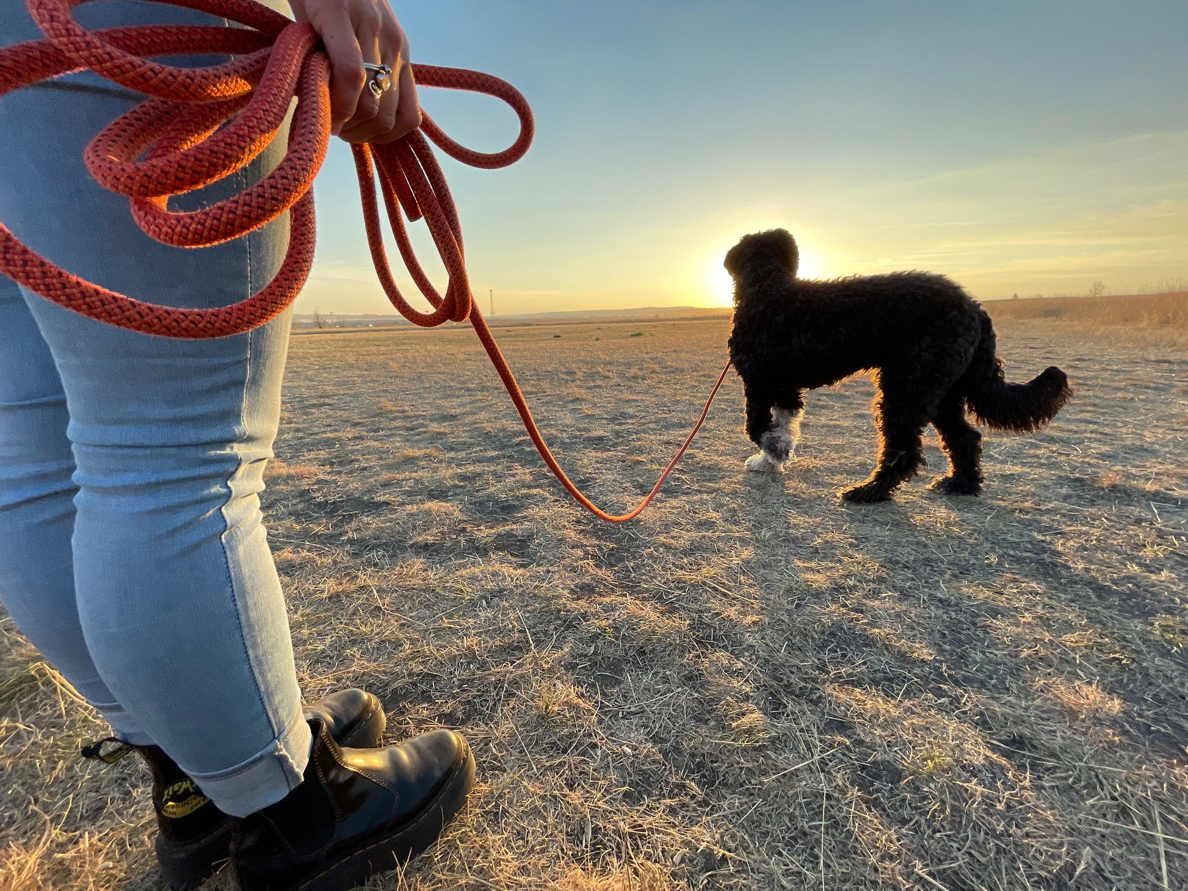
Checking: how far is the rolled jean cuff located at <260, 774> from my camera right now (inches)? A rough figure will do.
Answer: It's about 27 in away.
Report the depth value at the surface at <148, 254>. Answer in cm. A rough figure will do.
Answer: The surface at <148, 254> sits about 60 cm away.
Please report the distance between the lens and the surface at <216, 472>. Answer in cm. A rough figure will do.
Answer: The surface at <216, 472> sits about 64 cm away.
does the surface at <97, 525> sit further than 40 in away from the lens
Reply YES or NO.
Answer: NO
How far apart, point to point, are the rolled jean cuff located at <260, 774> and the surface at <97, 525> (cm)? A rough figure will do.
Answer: I get 32 cm.
